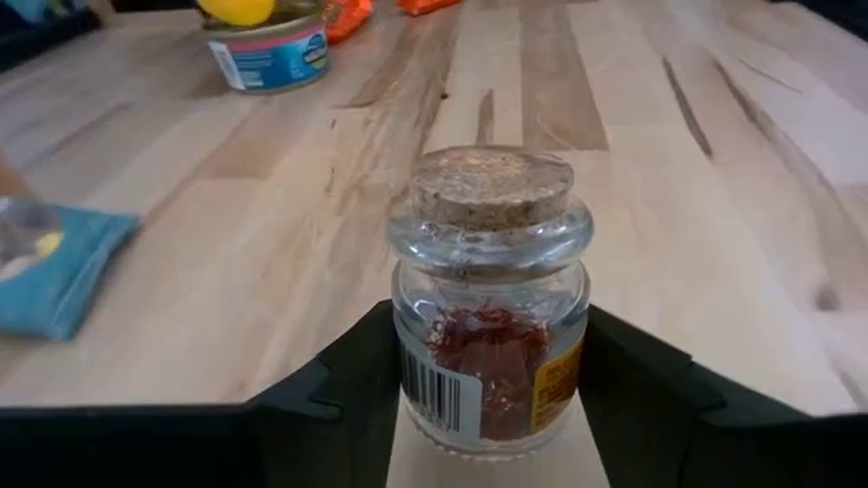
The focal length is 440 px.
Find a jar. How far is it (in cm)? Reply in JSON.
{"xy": [490, 225], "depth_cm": 7.4}
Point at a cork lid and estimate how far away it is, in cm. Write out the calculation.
Position in the image: (490, 187)
Edges: (412, 189), (568, 189)
Apparent size = 568 − 412 = 156 px
Real size ≈ 2.8 cm
Distance = focal length × real size / apparent size = 440 × 2.8 / 156 = 7.9 cm
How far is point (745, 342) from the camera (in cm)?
13.7
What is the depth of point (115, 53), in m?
0.45
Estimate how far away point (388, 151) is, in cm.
24.6
